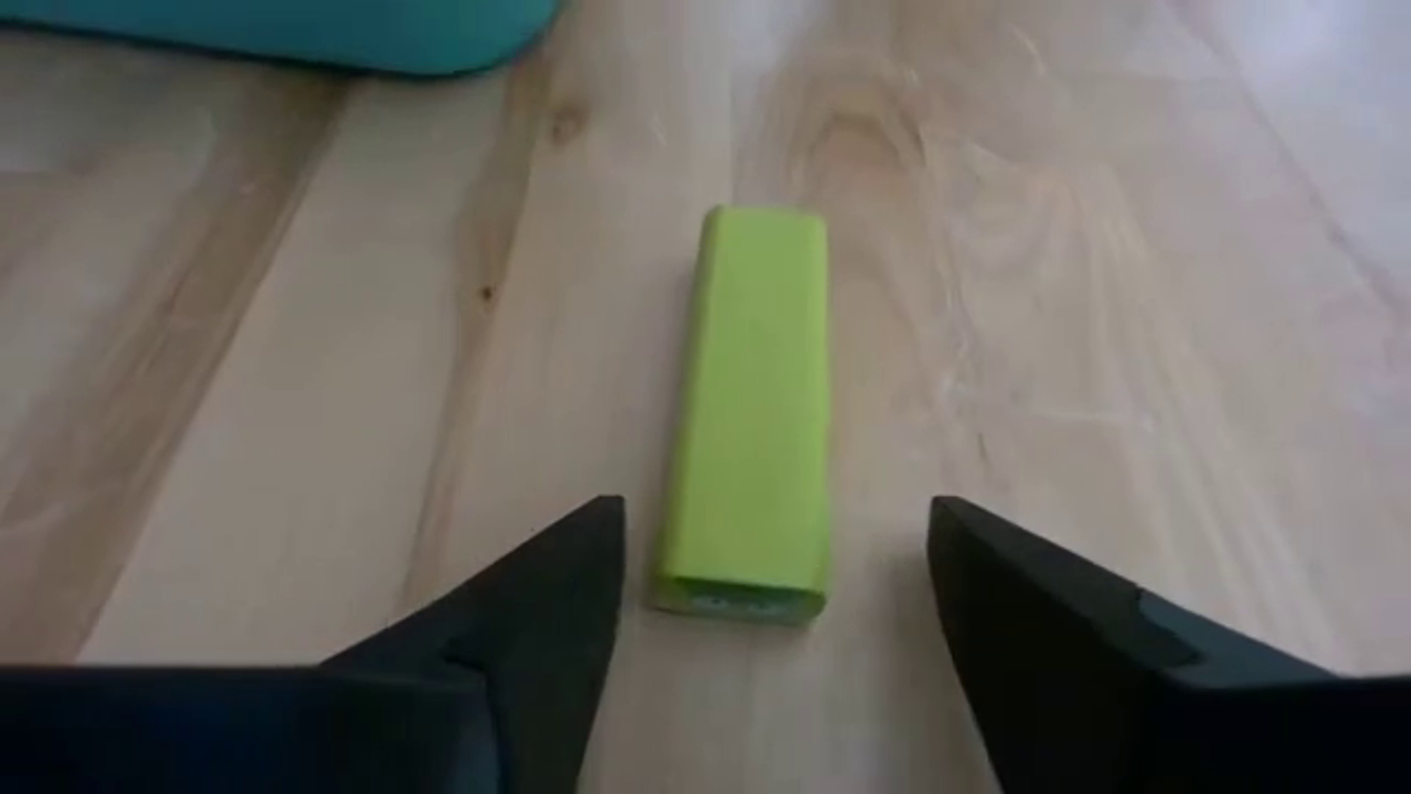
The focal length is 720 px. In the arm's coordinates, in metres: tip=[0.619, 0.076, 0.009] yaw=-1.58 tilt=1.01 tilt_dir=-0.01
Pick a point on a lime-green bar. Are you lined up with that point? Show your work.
Lime-green bar: at (750, 409)
Where the gripper would land if lowered vertically: (778, 523)
Gap right in the picture ~ -0.004 m
Gap up in the picture ~ 0.015 m
Picture right, in the arm's axes = (cos(yaw), sin(yaw)) = (cos(-1.58), sin(-1.58)) = (-0.009, -1.000)
Picture up, in the arm's axes = (-sin(yaw), cos(yaw)) = (1.000, -0.009)
Move = gap right * picture right + gap up * picture up = -0.004 * (-0.009, -1.000) + 0.015 * (1.000, -0.009) = (0.015, 0.004) m
Goal = tip + move = (0.619, 0.076) + (0.015, 0.004) = (0.634, 0.080) m
Distance to move = sqrt(0.015**2 + 0.004**2) = 0.016 m
Lined up (within 0.02 m)? 0.016 < 0.02, so yes
